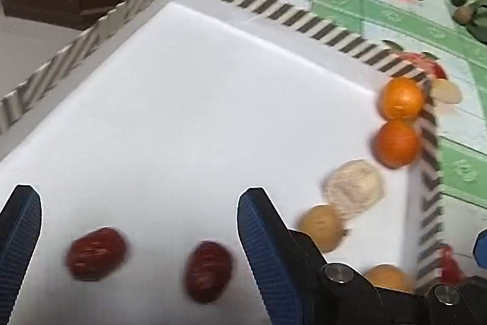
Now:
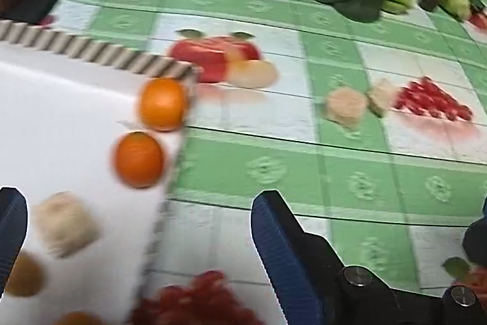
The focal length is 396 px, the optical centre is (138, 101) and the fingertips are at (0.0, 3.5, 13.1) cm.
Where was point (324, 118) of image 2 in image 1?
out of view
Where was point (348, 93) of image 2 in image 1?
out of view
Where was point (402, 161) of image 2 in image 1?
out of view
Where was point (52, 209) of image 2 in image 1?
[360, 173]
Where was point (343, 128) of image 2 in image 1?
out of view
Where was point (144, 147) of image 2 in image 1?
[408, 133]
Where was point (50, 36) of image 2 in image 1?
[308, 19]
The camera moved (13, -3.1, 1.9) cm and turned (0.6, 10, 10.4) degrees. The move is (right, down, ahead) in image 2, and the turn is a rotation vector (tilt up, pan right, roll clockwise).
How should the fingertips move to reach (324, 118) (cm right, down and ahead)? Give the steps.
In image 1: out of view, so can't triangulate
Estimated depth ≈ 27.0 cm
Right of the camera ≈ 13.8 cm
Down from the camera ≈ 1.2 cm
Offset = (right, down, depth) - fingertips = (13.8, 1.2, 27.0) - (0.0, 3.5, 13.1) = (13.8, -2.3, 13.9) cm
Between the fingers? no
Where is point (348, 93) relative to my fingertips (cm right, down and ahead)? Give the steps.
In image 1: out of view, so can't triangulate
Estimated depth ≈ 26.1 cm
Right of the camera ≈ 15.4 cm
Down from the camera ≈ -0.5 cm
Offset = (right, down, depth) - fingertips = (15.4, -0.5, 26.1) - (0.0, 3.5, 13.1) = (15.4, -4.0, 13.0) cm
Between the fingers? no
